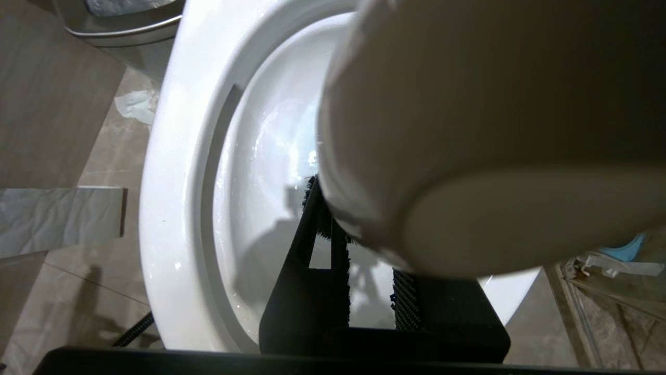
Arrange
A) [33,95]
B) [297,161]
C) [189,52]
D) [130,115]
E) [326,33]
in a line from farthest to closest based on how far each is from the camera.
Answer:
1. [130,115]
2. [33,95]
3. [297,161]
4. [326,33]
5. [189,52]

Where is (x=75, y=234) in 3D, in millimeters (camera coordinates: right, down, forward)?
(-440, 74, 566)

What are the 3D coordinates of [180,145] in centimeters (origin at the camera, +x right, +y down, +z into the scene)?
(-12.5, -3.6, 27.2)

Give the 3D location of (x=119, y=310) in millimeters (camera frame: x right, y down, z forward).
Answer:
(-449, 251, 696)

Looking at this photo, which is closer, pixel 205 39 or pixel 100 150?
pixel 205 39

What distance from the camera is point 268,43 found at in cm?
30.7

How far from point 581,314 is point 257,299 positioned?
0.68 m

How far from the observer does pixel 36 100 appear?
20.41 inches

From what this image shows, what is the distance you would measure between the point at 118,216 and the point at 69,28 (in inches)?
15.33

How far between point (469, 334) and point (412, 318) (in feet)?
0.05

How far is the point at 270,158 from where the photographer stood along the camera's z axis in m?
0.39

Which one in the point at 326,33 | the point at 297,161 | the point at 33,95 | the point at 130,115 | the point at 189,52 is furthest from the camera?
the point at 130,115

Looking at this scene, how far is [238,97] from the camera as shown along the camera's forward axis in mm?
315

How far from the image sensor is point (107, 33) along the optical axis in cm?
38.3

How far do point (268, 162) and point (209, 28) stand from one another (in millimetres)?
157

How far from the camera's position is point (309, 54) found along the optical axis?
0.36 meters

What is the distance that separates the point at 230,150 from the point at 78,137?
49.1cm

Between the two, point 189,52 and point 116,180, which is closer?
point 189,52

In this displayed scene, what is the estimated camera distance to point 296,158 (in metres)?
0.42

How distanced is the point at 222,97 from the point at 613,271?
682mm

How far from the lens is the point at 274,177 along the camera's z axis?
0.40 meters

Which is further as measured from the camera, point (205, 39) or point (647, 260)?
point (647, 260)

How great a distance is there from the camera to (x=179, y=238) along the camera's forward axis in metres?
0.27
